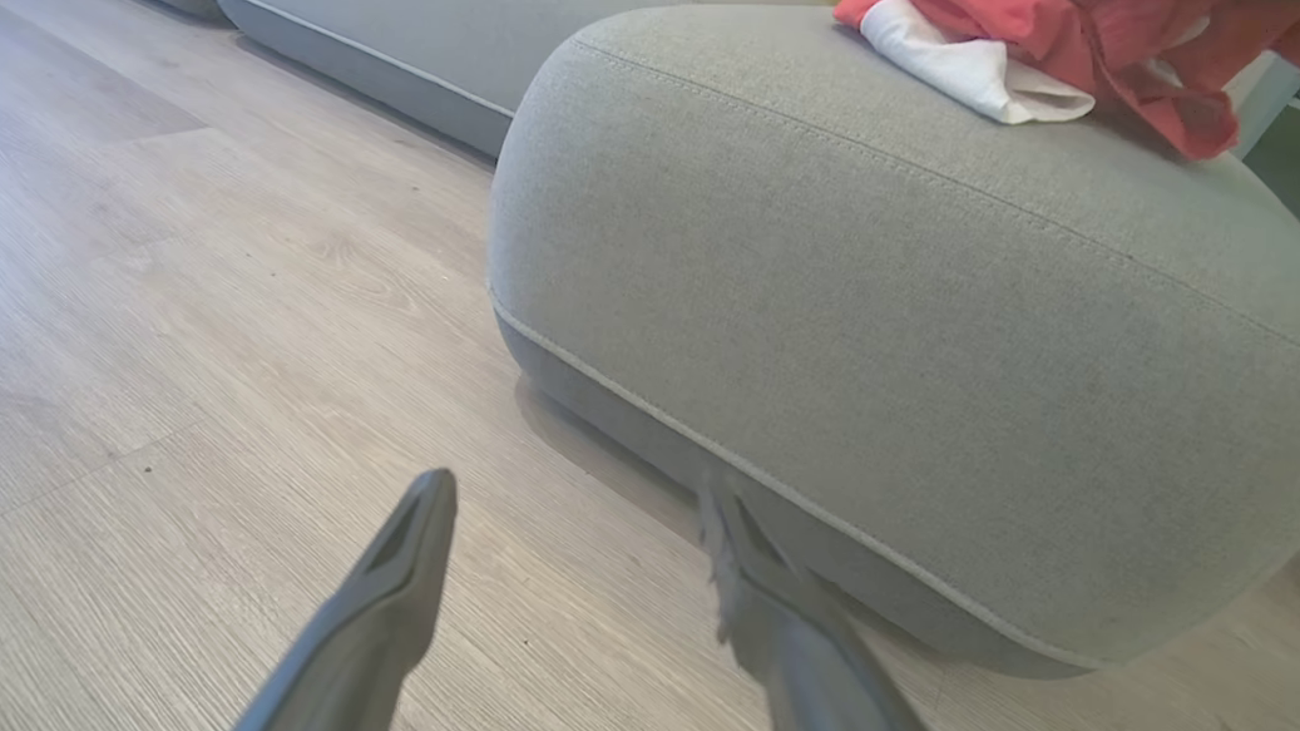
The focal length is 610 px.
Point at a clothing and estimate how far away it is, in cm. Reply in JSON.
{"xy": [1064, 38], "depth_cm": 35.9}
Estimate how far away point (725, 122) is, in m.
0.38
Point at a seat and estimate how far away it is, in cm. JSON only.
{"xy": [925, 330], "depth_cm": 34.8}
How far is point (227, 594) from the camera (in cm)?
43.1
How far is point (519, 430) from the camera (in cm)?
61.2
